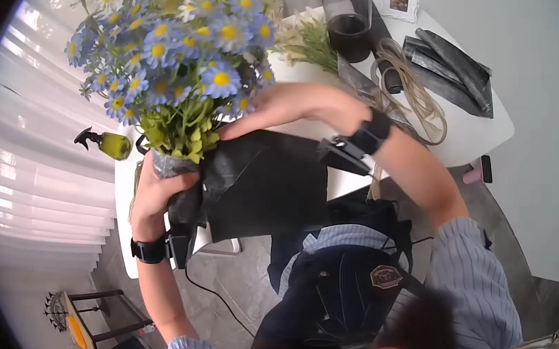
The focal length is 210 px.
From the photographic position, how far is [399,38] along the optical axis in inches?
15.38

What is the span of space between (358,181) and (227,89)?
1.074 feet

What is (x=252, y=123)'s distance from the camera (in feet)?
0.676

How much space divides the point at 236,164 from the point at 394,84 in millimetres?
352

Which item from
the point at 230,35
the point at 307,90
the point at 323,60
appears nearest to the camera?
the point at 230,35

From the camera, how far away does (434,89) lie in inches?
13.53

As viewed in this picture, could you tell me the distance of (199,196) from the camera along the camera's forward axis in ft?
0.878

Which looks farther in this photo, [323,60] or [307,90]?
[323,60]

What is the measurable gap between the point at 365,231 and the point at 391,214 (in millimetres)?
136

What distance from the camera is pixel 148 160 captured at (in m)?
0.229

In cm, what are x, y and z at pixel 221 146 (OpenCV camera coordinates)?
(-7.2, -3.4, 25.5)

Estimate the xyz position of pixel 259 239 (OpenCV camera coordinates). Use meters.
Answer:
(-0.118, 0.374, 1.176)

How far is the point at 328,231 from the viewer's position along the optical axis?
46.9cm

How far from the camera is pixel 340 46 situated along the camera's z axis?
445 millimetres

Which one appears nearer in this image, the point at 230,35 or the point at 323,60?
the point at 230,35

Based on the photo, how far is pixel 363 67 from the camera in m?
0.415

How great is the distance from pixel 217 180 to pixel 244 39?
19.8 centimetres

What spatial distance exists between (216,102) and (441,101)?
0.442m

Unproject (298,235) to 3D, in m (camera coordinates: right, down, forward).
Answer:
(0.045, 0.151, 0.506)

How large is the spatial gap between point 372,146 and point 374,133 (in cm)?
1.8

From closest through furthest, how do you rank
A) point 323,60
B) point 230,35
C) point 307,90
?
point 230,35
point 307,90
point 323,60

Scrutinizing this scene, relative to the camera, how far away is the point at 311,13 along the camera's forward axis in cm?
43.2
